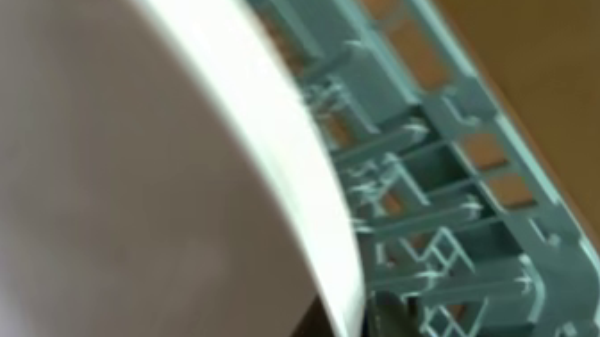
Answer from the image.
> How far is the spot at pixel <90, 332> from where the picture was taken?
It's roughly 150mm from the lens.
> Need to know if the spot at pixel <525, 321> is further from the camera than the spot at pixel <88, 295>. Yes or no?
Yes.
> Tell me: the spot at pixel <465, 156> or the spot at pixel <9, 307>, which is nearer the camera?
the spot at pixel <9, 307>
